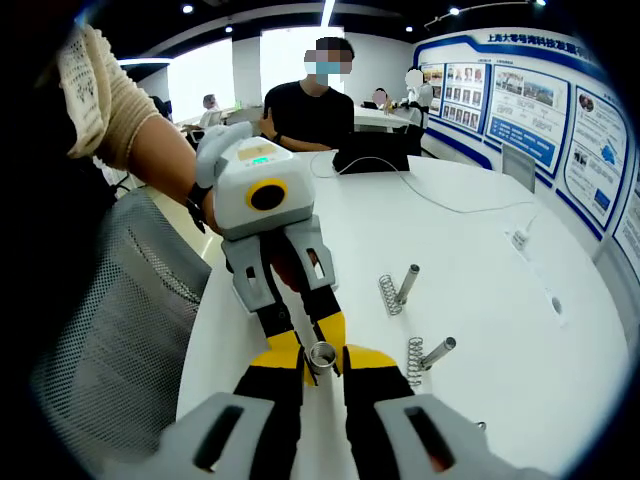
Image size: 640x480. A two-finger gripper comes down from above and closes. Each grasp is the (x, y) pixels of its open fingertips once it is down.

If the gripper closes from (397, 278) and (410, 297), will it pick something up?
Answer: Yes

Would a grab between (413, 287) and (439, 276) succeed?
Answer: No

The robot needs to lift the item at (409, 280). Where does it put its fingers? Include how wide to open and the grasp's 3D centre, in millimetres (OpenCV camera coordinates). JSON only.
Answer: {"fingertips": [[390, 291], [418, 278]], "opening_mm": 44, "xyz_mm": [92, 43, 224]}

